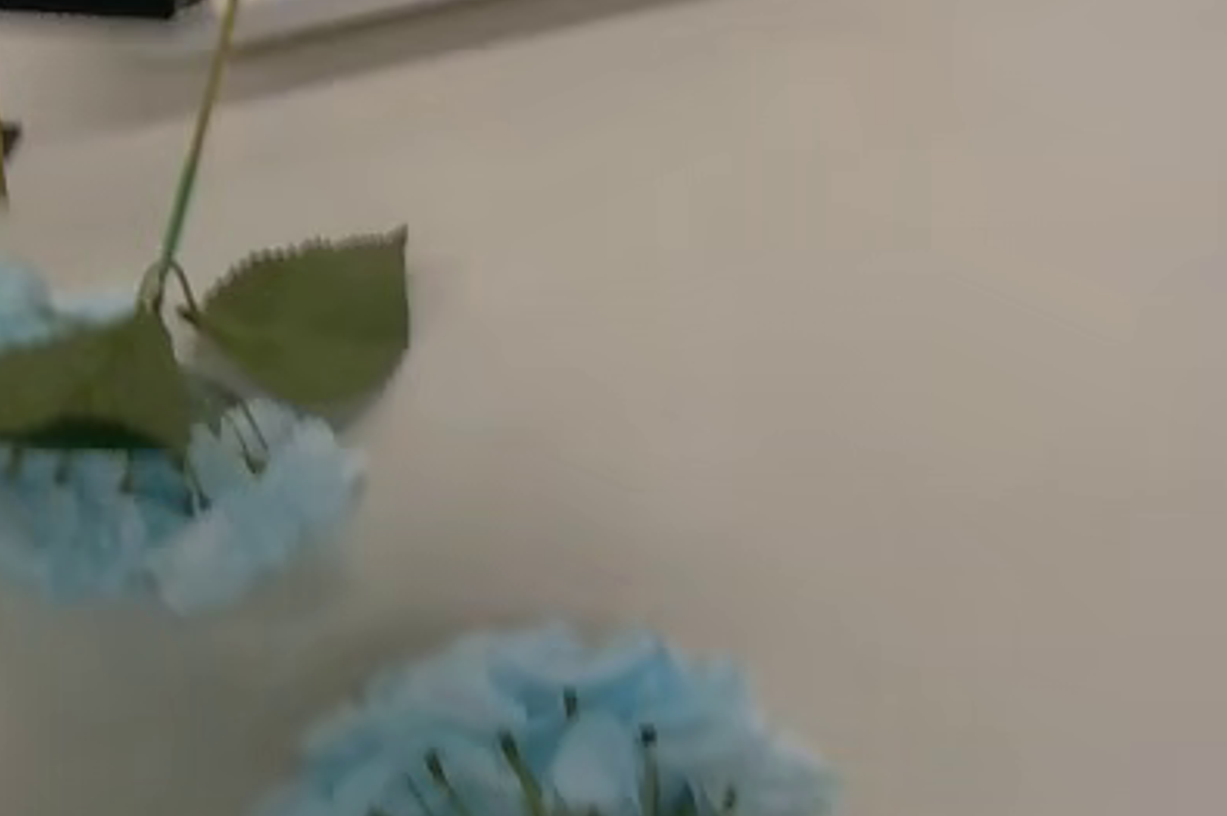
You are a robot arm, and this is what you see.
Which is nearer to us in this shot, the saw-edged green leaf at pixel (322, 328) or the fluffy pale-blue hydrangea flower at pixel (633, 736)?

fluffy pale-blue hydrangea flower

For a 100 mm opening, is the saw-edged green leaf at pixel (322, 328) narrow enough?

yes

